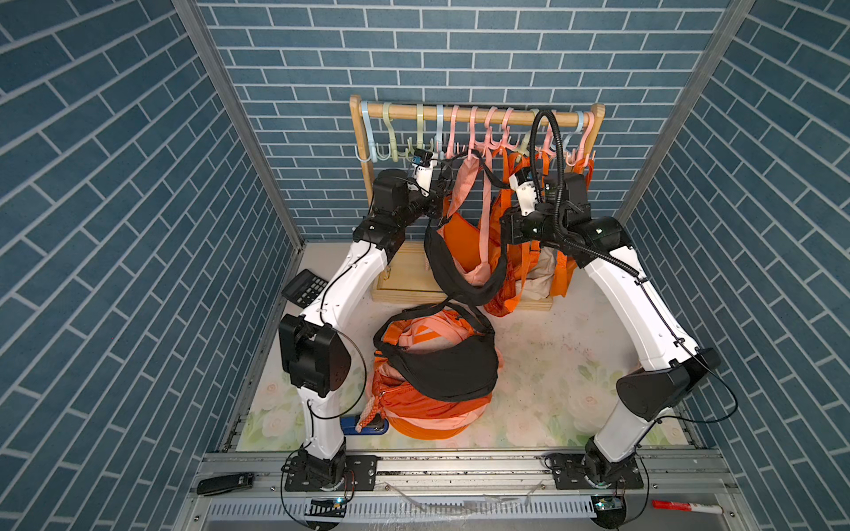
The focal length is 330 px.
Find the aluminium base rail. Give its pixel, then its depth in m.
(684, 493), 0.773 m
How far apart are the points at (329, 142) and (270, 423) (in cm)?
78.5
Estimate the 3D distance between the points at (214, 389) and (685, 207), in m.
1.313
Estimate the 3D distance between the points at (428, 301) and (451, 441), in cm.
40.4
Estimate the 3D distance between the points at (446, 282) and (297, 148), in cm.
60.1
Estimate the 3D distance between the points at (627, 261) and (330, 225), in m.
1.017
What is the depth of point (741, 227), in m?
0.721
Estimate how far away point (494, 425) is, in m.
0.827
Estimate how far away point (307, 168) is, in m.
1.030
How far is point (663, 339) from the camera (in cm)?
45.4
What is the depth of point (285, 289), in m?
1.047
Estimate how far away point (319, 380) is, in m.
0.516
